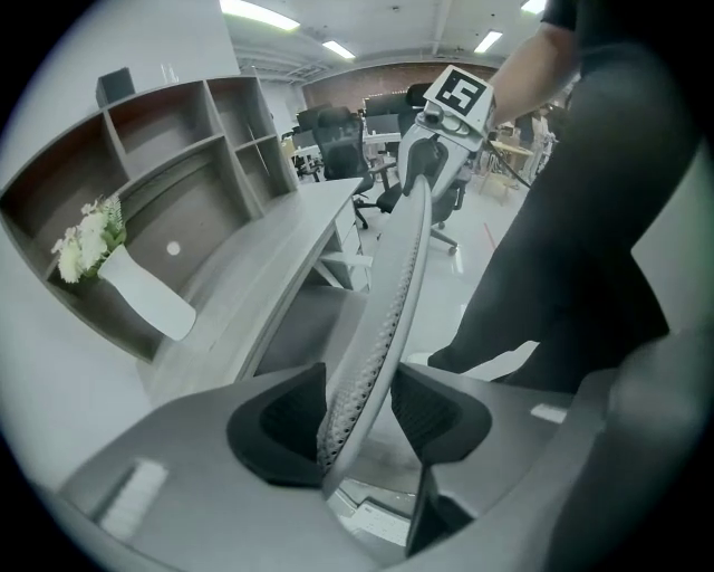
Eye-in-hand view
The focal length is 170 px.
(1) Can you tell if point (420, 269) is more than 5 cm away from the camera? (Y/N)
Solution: Y.
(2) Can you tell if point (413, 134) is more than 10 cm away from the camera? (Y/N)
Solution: Y.
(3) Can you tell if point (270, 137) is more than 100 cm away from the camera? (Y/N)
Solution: N.
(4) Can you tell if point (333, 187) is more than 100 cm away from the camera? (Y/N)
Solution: N.
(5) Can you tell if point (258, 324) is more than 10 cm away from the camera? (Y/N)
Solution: Y.
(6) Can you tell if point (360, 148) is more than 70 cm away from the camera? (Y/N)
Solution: Y.
